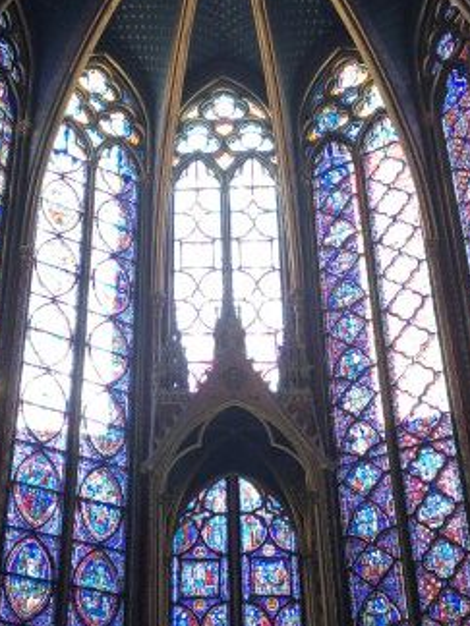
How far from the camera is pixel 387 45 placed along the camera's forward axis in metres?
19.6

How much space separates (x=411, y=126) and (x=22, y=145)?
6.47 meters

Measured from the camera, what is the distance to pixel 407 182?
18.9 metres

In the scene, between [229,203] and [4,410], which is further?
[229,203]

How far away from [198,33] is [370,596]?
11.0 m

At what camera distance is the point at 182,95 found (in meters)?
21.1

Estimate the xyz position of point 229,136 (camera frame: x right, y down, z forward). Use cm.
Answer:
(-11, -328, 2091)

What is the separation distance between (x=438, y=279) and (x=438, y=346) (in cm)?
105

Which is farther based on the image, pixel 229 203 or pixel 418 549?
pixel 229 203

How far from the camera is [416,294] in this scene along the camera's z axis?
698 inches

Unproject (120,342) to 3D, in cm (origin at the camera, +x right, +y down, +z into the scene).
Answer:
(-186, 49, 1814)

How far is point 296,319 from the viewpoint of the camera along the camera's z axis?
54.3ft

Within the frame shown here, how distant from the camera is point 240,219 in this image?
20.0 metres

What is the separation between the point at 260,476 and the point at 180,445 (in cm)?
135

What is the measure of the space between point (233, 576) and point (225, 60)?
34.0ft

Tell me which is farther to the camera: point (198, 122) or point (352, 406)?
point (198, 122)

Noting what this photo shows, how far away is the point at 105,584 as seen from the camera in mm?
15760

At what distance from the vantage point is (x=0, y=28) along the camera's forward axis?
19.0 metres

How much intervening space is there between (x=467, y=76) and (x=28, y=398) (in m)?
8.80

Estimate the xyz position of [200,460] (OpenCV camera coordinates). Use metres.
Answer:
(-0.45, 1.91, 14.35)

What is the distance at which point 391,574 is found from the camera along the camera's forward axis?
51.6 ft
